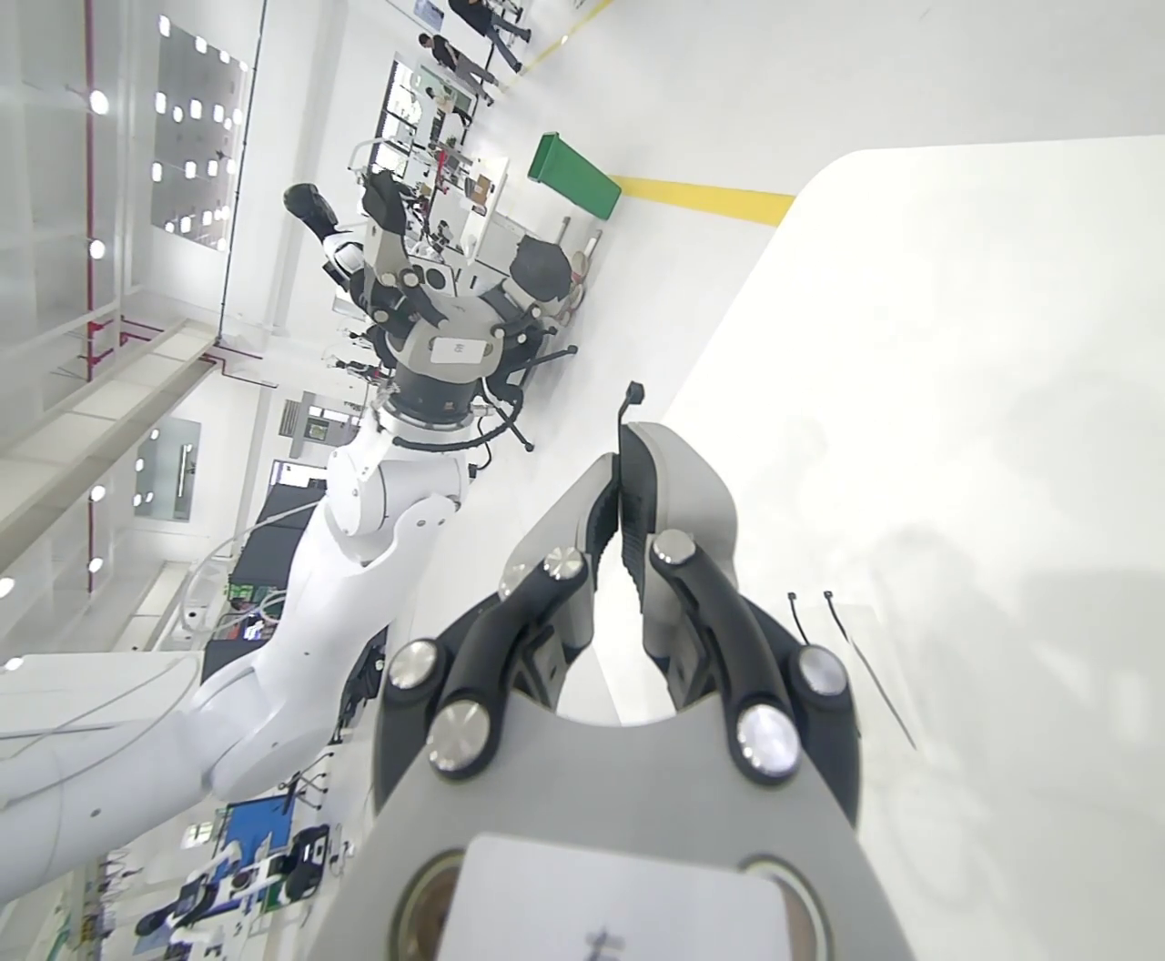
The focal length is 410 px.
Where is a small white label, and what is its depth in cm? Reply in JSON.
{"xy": [459, 348], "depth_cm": 28.8}
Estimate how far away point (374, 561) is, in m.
0.354
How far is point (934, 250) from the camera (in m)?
0.303
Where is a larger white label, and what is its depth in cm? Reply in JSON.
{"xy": [619, 921], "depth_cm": 4.2}
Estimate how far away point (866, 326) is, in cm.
33.0
